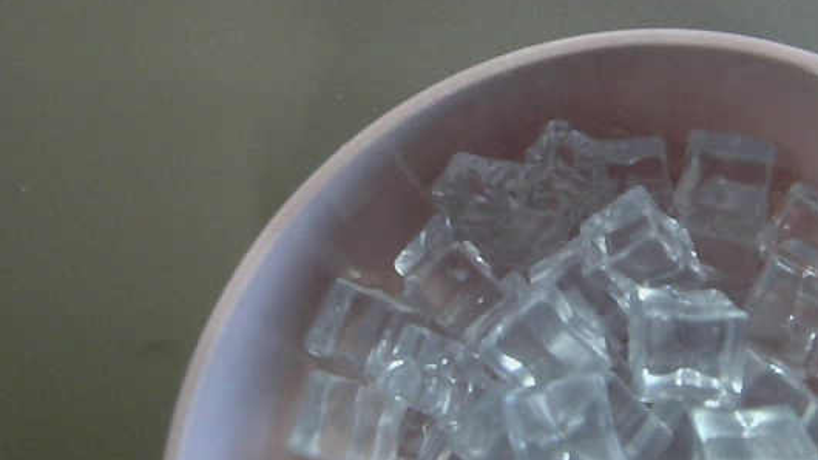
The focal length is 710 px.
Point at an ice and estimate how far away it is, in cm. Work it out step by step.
Position in the image: (687, 334)
Opposite edges: (629, 341), (743, 350)
Size in pixels = √((743 - 629)² + (350 - 341)²) = 114 px
Real size ≈ 2.7 cm
Depth = focal length · real size / size in pixels = 710 · 2.7 / 114 = 16.8 cm
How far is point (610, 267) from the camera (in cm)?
18.6
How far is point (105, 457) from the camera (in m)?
0.24
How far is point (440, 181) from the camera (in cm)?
19.5
